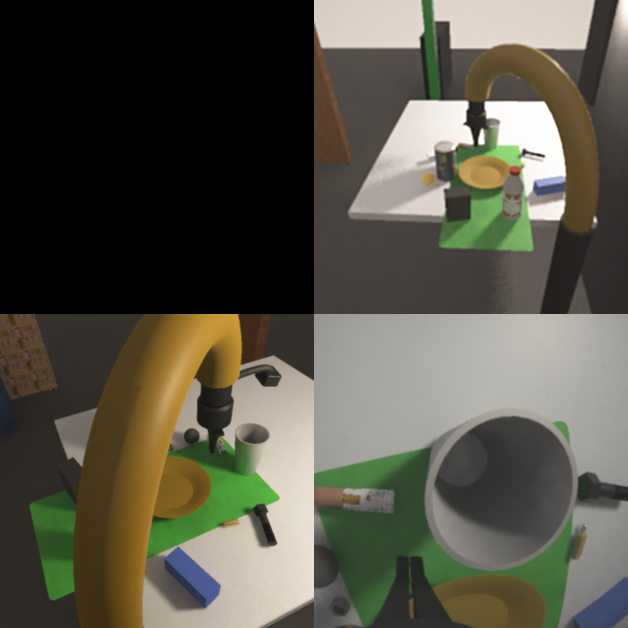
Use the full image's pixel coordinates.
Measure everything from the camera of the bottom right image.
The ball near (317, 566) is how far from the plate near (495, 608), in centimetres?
Roughly 18.8 cm.
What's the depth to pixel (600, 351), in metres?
That's 0.220 m.
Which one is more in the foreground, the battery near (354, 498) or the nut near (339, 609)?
It's the battery.
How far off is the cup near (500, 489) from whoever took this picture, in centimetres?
That's 17.2 cm.
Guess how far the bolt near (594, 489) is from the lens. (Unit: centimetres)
About 21.3 cm.
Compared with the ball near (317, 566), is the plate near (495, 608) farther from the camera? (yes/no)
yes
